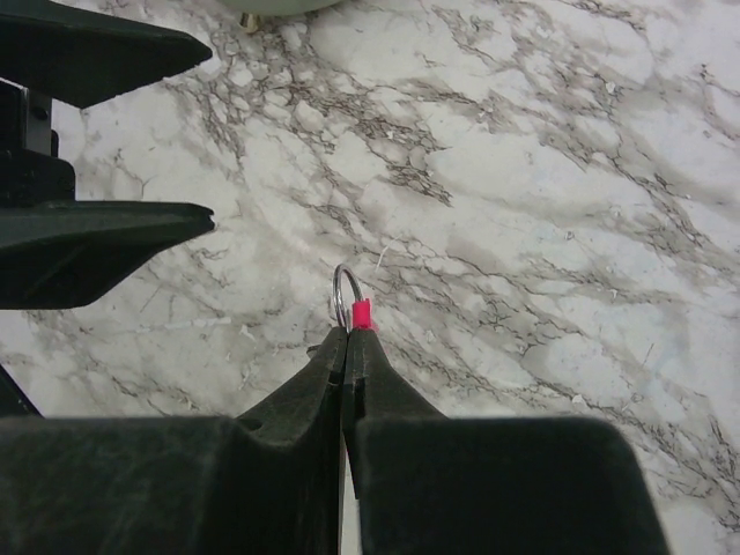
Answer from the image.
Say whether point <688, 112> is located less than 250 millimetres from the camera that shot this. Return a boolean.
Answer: False
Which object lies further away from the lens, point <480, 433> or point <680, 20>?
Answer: Point <680, 20>.
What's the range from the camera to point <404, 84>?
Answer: 440 millimetres.
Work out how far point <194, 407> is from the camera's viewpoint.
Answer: 384 millimetres.
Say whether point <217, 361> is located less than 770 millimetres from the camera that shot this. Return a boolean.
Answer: True
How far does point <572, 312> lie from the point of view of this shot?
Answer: 365 millimetres.
